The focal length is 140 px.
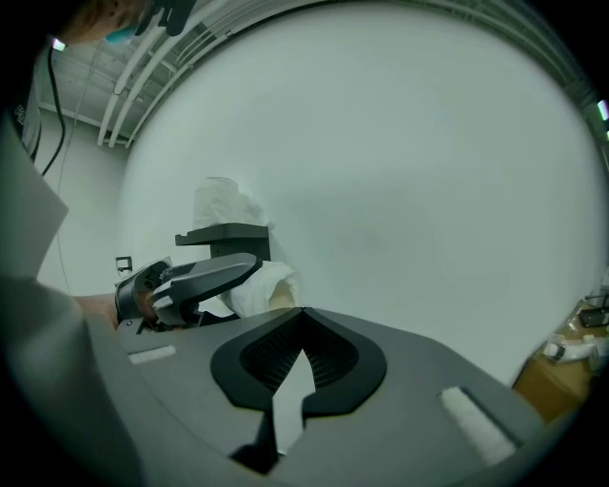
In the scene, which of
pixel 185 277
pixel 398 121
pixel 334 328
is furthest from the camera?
pixel 398 121

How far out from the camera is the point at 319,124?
0.226 metres

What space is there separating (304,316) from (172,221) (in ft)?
1.688

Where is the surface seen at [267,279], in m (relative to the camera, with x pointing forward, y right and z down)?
(0.103, -0.028, 0.029)

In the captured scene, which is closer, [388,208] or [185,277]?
[185,277]

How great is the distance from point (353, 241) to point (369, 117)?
228 millimetres

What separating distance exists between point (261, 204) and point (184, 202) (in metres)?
0.291

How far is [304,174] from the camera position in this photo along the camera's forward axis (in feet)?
0.766

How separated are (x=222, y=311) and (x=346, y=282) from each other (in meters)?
0.299

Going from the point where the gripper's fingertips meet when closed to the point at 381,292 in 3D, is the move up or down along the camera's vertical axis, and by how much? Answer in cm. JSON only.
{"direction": "down", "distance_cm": 2.9}

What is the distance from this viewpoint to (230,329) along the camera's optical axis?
6.5 cm

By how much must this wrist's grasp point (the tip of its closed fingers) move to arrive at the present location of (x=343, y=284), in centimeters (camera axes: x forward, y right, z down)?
(11.0, 6.8, 1.8)

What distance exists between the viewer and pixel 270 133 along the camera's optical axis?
10.03 inches

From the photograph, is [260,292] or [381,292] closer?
[260,292]

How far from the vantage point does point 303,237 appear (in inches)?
9.26

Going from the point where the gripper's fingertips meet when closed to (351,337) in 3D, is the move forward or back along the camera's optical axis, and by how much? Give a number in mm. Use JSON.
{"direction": "back", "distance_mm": 45}

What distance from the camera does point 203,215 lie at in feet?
0.643

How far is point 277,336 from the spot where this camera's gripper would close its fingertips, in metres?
0.037

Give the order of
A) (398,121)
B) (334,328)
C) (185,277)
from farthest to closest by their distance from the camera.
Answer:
(398,121), (185,277), (334,328)

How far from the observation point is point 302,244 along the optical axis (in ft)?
0.775

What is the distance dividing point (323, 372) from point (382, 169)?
0.258m

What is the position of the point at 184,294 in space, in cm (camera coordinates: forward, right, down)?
(9.7, -10.4, 4.7)

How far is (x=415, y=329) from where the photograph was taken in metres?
0.180

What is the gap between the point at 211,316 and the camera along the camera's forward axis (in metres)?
0.141

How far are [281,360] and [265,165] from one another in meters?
0.294

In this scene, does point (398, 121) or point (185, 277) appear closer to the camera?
point (185, 277)

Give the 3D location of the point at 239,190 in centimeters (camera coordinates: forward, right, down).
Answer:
(27.3, -13.7, -10.2)
